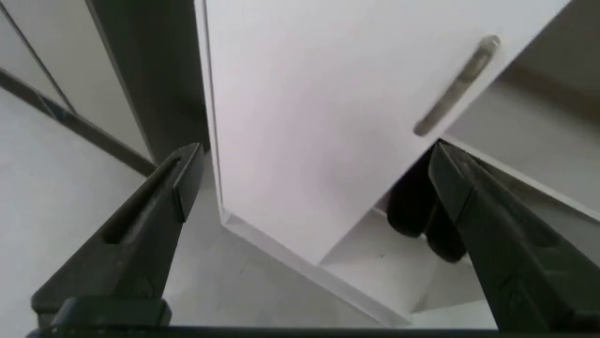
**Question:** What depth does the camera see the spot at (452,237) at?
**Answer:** 19.5 inches

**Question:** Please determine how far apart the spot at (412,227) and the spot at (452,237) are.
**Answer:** 2.5 inches

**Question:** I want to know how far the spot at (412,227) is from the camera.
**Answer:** 20.0 inches

